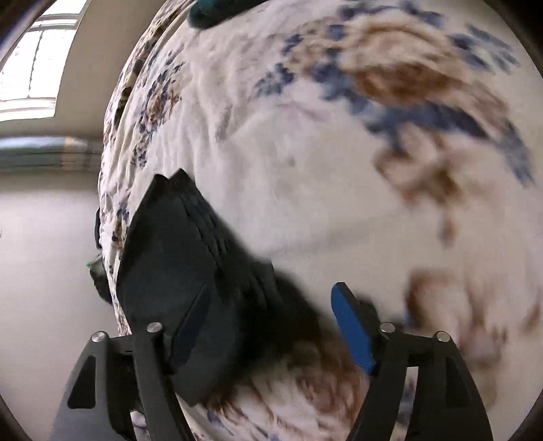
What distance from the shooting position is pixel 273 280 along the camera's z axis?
161mm

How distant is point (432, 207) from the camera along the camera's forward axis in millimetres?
93

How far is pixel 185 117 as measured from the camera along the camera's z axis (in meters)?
0.26

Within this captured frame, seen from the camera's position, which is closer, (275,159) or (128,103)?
(275,159)

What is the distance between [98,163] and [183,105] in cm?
202.6

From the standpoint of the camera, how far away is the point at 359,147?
0.402ft

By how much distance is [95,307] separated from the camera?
133.9 cm

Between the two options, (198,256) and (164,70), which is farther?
(164,70)

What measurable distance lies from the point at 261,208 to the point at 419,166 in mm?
125

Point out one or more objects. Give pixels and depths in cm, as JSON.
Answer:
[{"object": "blanket", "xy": [322, 169], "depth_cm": 14.3}]

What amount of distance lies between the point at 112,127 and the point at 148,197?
66.3cm

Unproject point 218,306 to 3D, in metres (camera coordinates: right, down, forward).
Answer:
(-0.044, 0.070, 0.179)

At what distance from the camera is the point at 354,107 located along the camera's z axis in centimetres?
11.9

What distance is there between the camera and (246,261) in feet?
0.58

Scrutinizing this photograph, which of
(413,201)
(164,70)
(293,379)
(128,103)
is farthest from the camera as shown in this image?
(128,103)

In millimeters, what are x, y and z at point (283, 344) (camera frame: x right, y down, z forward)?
(14, 97, 158)

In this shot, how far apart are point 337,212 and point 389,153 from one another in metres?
0.05

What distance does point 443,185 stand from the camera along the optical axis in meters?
0.09
